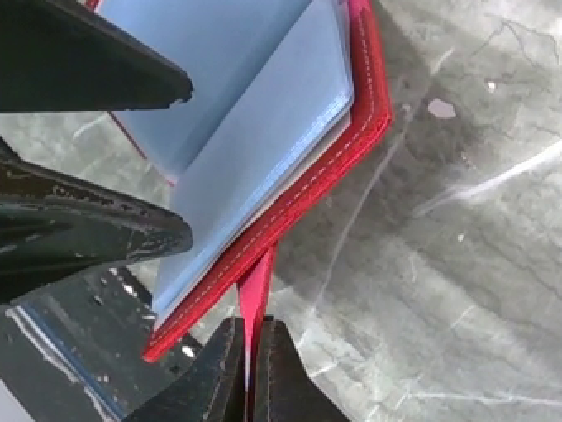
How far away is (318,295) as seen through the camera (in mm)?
226

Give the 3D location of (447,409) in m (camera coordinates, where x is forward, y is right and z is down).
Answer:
(0.208, 0.054, 0.065)

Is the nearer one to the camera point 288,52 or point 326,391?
point 288,52

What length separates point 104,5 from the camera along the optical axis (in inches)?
9.38

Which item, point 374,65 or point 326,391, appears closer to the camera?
point 374,65

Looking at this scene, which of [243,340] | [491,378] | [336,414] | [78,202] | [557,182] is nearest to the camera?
[336,414]

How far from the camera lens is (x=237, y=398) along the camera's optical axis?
0.098 metres

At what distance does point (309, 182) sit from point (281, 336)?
0.038 m

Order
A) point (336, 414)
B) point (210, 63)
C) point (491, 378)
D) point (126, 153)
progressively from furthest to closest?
point (126, 153), point (210, 63), point (491, 378), point (336, 414)

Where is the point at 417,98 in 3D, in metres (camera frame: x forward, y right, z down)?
(0.193, 0.040, -0.033)

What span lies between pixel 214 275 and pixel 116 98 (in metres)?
0.073

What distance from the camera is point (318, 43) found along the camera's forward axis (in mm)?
176

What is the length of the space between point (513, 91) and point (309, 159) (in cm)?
6.5

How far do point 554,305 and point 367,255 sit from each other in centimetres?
5.9

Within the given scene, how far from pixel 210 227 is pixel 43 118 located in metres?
0.142

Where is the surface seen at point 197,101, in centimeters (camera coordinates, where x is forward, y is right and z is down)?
(22.6, -2.9, -3.7)

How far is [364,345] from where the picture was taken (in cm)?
22.0

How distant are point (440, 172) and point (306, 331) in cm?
7.7

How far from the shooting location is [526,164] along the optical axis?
180 millimetres

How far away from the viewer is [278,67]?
19.6 centimetres

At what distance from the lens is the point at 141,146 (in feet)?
0.794

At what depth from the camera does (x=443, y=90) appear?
0.188 meters
